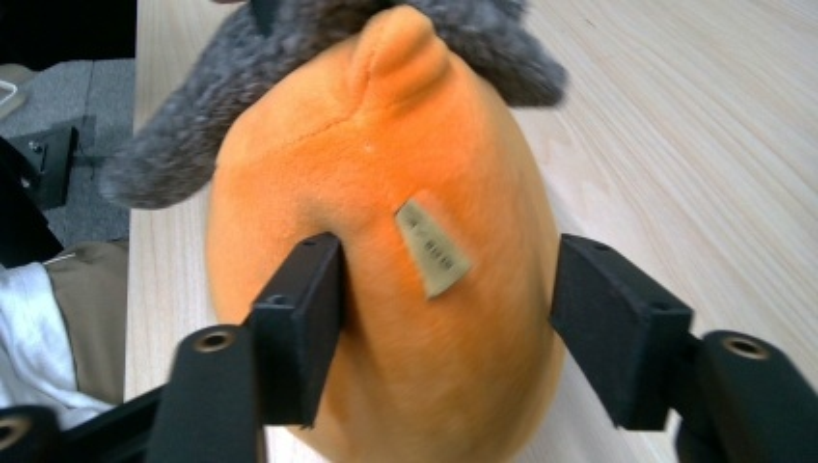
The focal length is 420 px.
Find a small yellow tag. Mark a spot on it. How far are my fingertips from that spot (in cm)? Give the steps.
Where the fingertips would meet: at (441, 256), depth ≈ 11.2 cm
Small yellow tag: at (440, 261), depth ≈ 10.8 cm
Forward = object depth - fingertip depth = 10.8 - 11.2 = -0.4 cm
Right of the fingertips ≈ -0.1 cm
Down from the fingertips ≈ 0.1 cm
Straight-line distance = sqrt(forward^2 + right^2 + down^2) = sqrt((-0.4)^2 + (-0.1)^2 + 0.1^2) = 0.4 cm
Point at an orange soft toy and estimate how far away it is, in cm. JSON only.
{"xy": [377, 155], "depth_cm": 10.5}
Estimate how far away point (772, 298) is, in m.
0.200
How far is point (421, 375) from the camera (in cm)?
11.0
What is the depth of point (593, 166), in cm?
24.8
